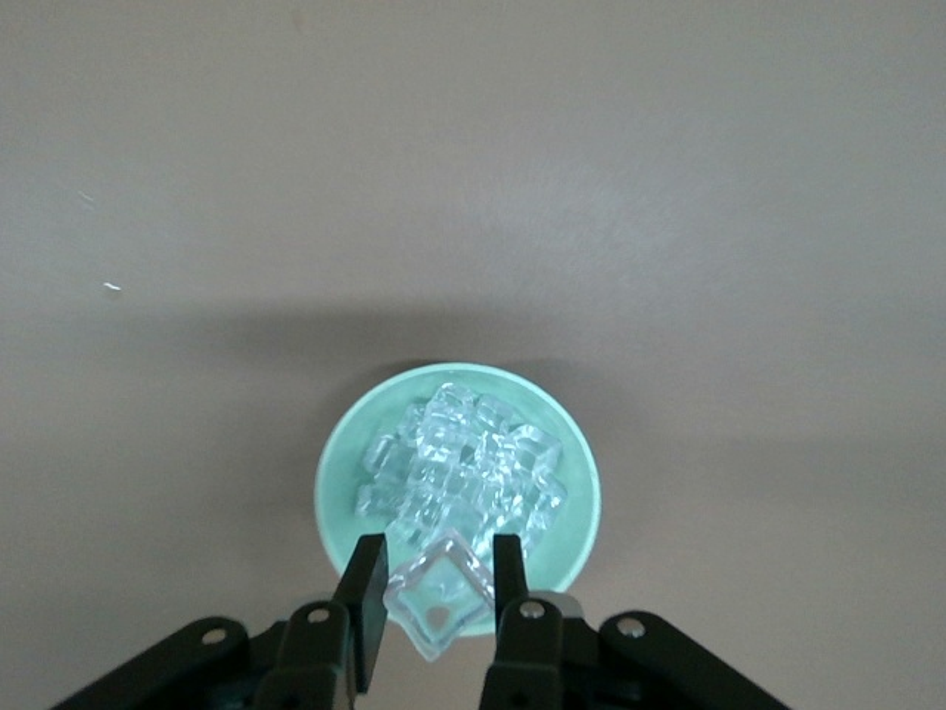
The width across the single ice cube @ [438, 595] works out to 32 millimeters.
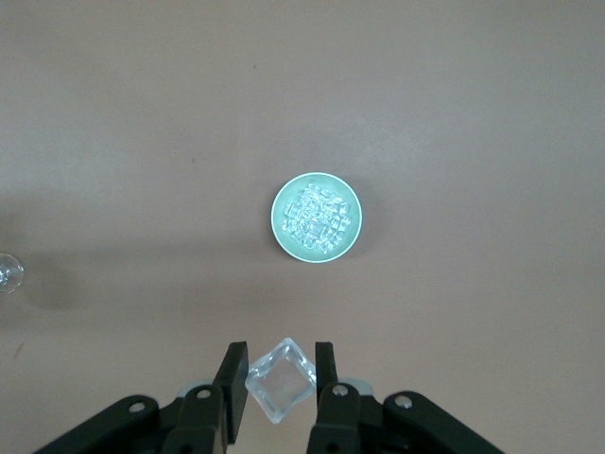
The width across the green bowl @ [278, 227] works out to 139 millimeters.
